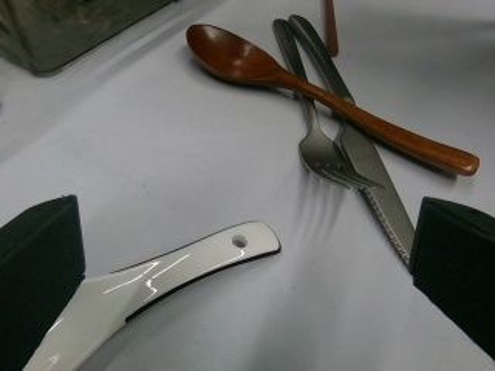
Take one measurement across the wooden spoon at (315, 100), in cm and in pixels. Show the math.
Actual size: about 17.8 cm
Edge pixels: (186, 35), (467, 176)
Size in pixels = sqrt((467 - 186)^2 + (176 - 35)^2) = 314 px
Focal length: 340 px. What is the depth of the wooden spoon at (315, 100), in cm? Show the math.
Distance = focal length * actual size / size in pixels = 340 * 17.8 / 314 = 19.3 cm
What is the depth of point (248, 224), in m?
0.15
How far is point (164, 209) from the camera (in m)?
0.15
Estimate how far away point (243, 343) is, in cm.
12.1
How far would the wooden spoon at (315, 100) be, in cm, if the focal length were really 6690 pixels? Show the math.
Distance = focal length * actual size / size in pixels = 6690 * 17.8 / 314 = 379.2 cm
